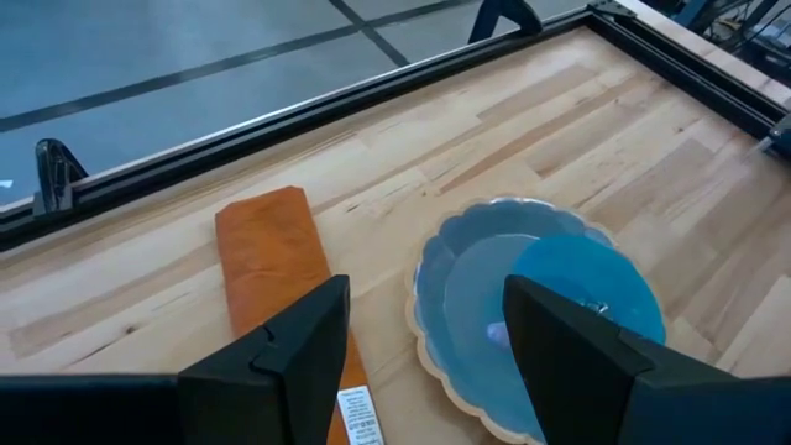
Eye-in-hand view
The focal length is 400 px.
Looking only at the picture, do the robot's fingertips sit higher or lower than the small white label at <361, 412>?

Higher.

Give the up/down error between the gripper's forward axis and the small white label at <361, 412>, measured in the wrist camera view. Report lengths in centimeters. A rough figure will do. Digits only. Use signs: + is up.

-15

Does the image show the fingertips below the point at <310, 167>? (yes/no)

Yes.

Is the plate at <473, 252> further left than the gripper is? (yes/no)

No.

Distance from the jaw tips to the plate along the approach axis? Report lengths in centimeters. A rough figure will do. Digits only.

23

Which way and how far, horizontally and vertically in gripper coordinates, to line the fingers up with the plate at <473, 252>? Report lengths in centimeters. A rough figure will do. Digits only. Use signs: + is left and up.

(-6, -9)

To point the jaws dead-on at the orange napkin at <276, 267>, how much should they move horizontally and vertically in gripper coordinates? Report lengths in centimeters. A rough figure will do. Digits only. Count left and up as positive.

(10, -8)

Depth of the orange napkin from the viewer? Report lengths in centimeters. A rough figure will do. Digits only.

31

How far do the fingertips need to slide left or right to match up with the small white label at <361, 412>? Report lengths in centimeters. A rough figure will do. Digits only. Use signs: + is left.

3

